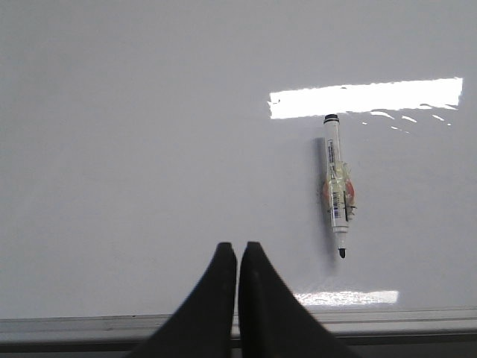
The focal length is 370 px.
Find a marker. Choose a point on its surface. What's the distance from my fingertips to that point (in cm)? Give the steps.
Where the fingertips would meet: pixel (237, 268), depth ≈ 11.6 cm
Marker: pixel (338, 192), depth ≈ 35.5 cm
Ahead = object depth − fingertip depth = 35.5 − 11.6 = 23.9 cm
Right of the fingertips ≈ 9.7 cm
Down from the fingertips ≈ -0.6 cm
Straight-line distance = √(ahead² + right² + down²) = √(23.9² + 9.7² + (-0.6)²) = 25.8 cm
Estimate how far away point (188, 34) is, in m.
0.437
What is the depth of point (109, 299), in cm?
33.6
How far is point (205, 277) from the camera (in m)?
0.088
